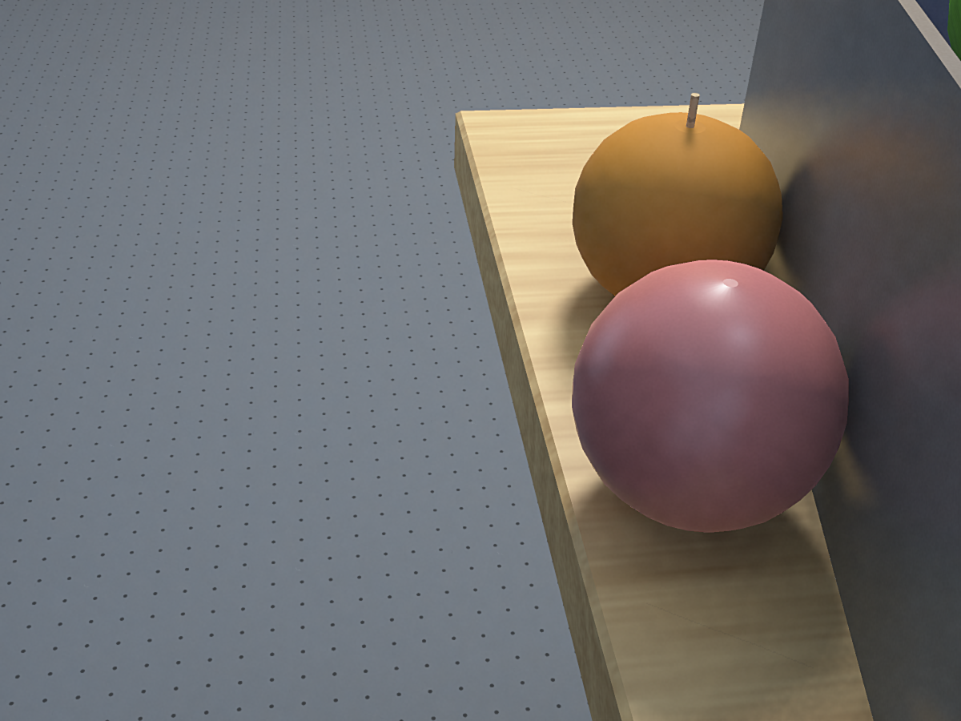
| the point at (544, 475) to the ball near (709, 396) dist | 8.5 centimetres |
| the ball near (709, 396) z distance from camera | 24.1 centimetres |
| the point at (544, 475)/the point at (335, 273) closer to camera | the point at (544, 475) |
| farther from viewpoint the point at (898, 23) vs the point at (746, 159) | the point at (746, 159) |
